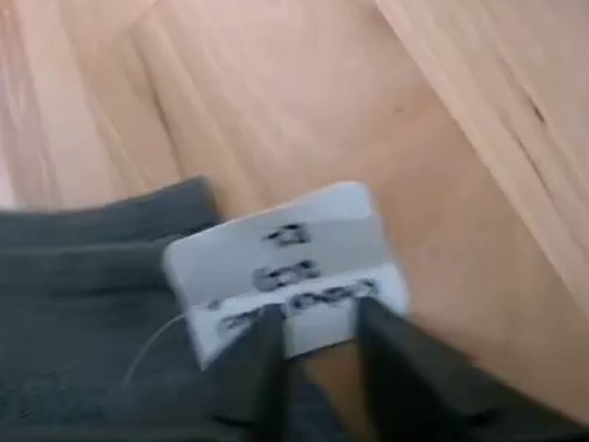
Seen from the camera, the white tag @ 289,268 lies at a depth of 4 inches.
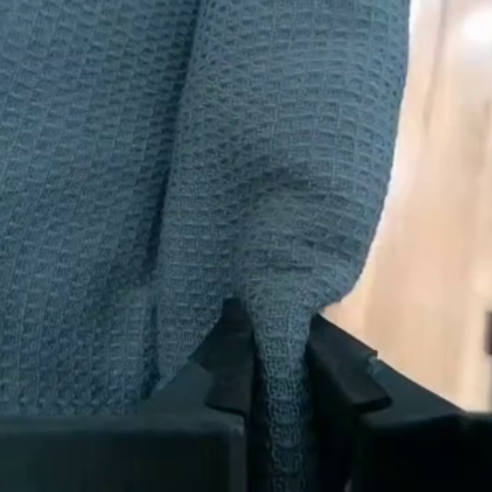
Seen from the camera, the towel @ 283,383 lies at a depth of 3 inches.
